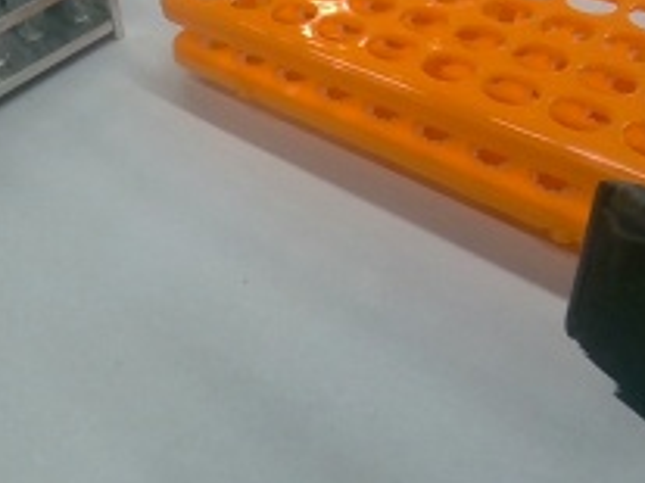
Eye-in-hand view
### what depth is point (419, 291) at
9.6 in.

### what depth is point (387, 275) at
9.8 in.

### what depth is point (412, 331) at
9.2 in.

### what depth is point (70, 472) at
7.6 in.

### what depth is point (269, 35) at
10.4 in.

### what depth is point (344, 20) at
10.6 in.

